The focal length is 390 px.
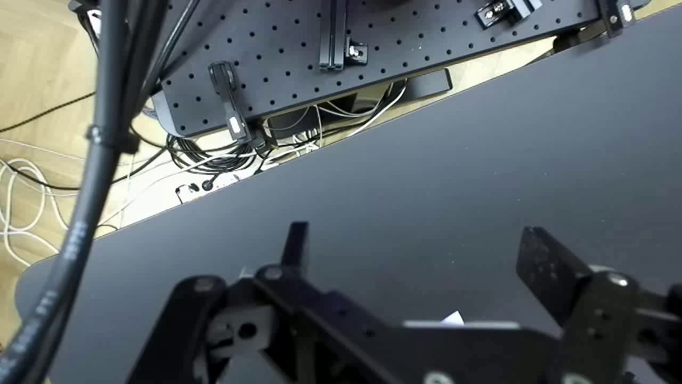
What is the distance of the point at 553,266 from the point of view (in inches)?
5.33

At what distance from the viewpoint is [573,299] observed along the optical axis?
12.5cm

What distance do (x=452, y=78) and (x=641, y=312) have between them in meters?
1.38

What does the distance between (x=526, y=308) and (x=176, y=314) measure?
0.56m

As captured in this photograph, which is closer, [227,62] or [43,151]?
[227,62]

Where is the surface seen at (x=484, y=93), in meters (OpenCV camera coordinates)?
(0.193, -0.138, 0.534)

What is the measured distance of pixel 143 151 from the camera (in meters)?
1.41

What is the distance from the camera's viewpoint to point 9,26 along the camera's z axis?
1.33m

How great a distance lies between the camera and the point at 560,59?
534 millimetres

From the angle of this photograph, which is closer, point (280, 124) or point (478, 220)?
point (478, 220)

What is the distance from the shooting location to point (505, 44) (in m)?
0.53

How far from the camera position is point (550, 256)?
5.40 inches

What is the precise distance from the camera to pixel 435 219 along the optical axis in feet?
1.77

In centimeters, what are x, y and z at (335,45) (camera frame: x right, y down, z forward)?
(-0.9, -19.2, 50.3)

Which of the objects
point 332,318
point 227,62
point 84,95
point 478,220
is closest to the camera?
point 332,318

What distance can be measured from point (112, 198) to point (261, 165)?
0.55 meters

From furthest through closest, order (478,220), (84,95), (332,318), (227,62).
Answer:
1. (84,95)
2. (478,220)
3. (227,62)
4. (332,318)

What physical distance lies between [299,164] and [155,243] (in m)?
0.22

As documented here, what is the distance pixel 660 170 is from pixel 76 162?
1615mm

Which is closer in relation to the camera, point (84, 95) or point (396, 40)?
point (396, 40)

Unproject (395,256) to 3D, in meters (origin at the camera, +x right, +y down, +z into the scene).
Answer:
(0.073, 0.087, 0.542)

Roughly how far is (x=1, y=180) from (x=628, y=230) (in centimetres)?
179.9

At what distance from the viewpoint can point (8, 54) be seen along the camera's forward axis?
1.34 m
